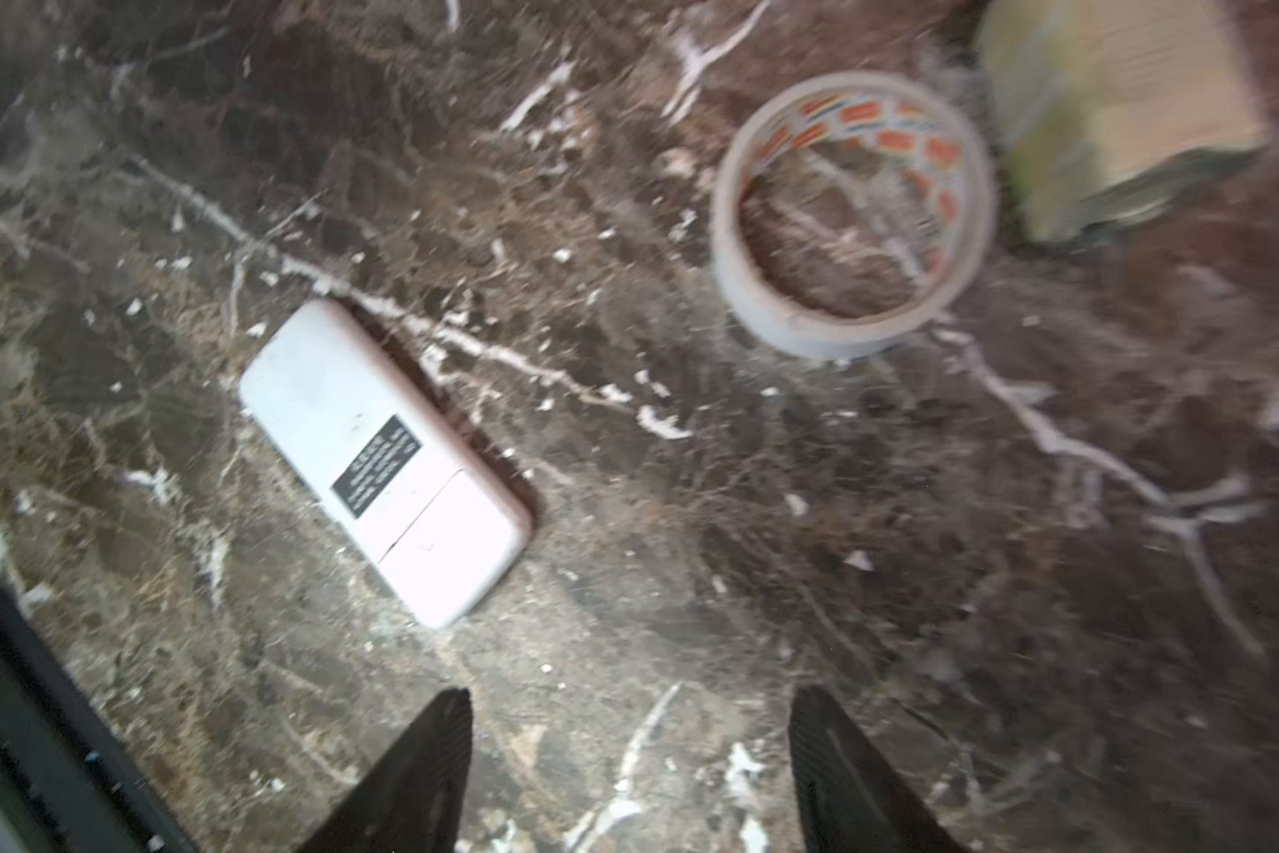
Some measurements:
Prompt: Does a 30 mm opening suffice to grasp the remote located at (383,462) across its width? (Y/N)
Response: N

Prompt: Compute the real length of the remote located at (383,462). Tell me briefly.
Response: 133 mm end to end.

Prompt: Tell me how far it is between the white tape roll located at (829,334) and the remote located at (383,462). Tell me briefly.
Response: I get 169 mm.

